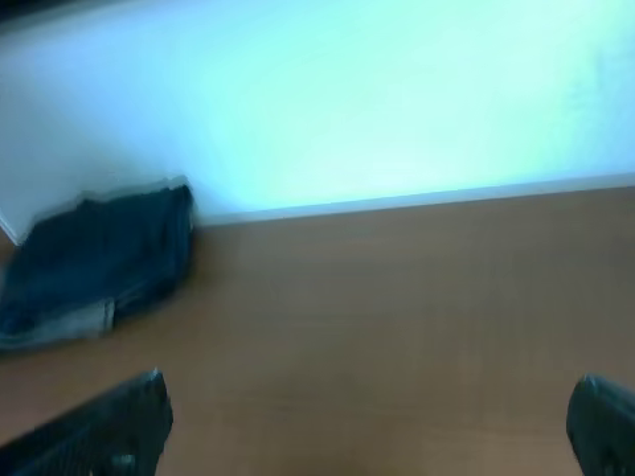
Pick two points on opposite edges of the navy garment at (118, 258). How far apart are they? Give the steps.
True span: about 27.8 cm
Opposite edges: (7, 274), (189, 248)
Apparent span = sqrt((189 - 7)^2 + (274 - 248)^2) = 184 px
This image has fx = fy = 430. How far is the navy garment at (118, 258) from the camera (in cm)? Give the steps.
Distance from the camera = focal length * true span / apparent span = 430 * 27.8 / 184 = 65.0 cm
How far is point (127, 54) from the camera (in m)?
0.687
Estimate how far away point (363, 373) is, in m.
0.442
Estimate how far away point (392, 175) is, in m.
0.719
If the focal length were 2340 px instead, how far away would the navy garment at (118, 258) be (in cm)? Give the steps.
Distance from the camera = focal length * true span / apparent span = 2340 * 27.8 / 184 = 353.5 cm
